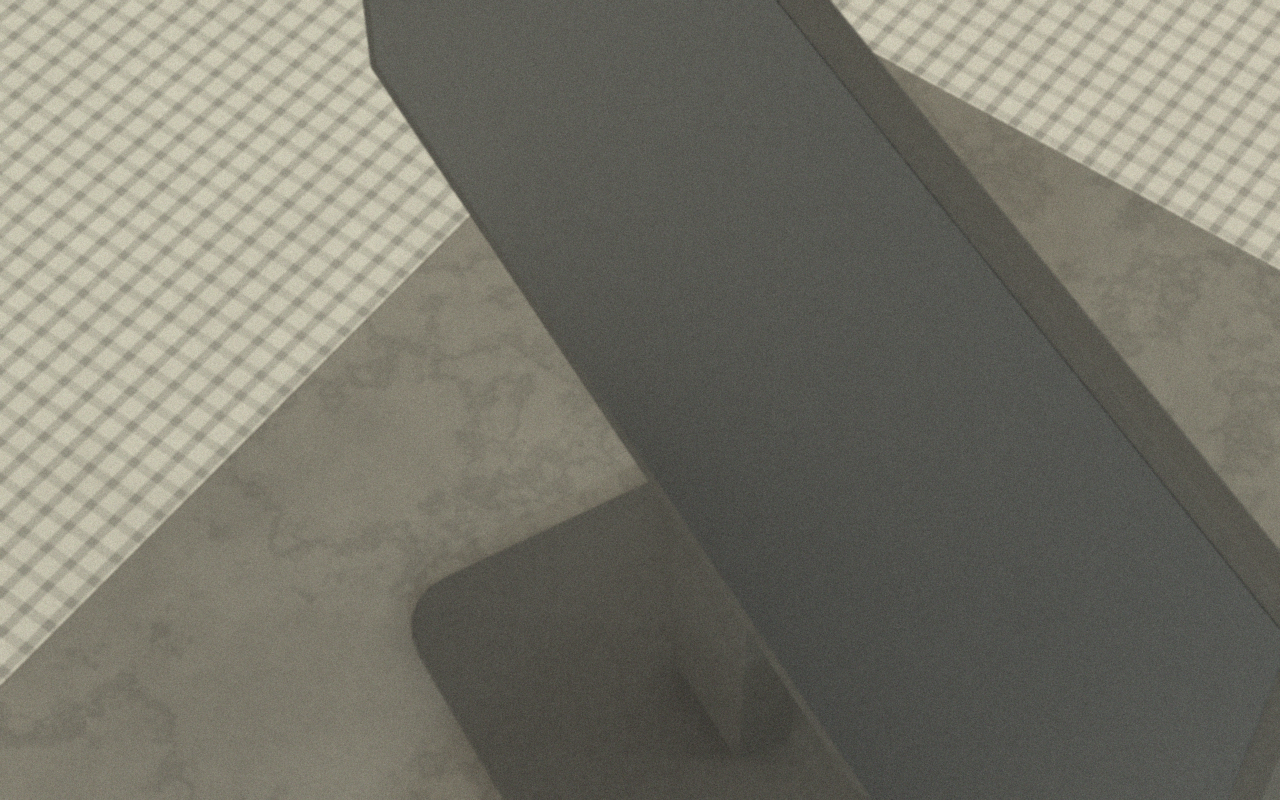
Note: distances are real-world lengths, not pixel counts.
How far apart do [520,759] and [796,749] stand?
113 mm

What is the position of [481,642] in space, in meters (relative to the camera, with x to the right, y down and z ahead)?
(-0.066, 0.102, 1.132)

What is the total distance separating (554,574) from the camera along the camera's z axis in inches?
45.30

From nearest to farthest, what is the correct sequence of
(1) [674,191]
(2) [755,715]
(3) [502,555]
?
(1) [674,191] → (2) [755,715] → (3) [502,555]

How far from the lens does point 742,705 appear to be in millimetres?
1062

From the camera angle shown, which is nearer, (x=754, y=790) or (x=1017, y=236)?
(x=1017, y=236)

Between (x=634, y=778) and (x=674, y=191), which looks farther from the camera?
(x=634, y=778)

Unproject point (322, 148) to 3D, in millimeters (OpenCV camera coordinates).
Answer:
(-249, -198, 2119)

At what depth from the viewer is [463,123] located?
3.406ft

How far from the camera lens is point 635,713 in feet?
3.649

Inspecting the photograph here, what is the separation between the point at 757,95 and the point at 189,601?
19.32 inches

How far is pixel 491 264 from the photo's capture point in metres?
1.259

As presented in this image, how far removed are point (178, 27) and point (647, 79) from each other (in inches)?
56.26

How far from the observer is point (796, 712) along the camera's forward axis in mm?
1113

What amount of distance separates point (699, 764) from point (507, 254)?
22.3cm

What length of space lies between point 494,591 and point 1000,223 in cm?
52.4

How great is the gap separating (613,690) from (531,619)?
0.159 feet

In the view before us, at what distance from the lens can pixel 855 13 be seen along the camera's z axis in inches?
86.67

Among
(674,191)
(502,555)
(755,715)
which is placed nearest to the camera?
(674,191)

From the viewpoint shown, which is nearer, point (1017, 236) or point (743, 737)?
point (1017, 236)

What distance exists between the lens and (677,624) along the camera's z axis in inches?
43.22

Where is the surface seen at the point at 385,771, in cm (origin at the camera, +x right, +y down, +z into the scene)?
(-10.5, 15.3, 110.8)

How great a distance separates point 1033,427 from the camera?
0.679 meters
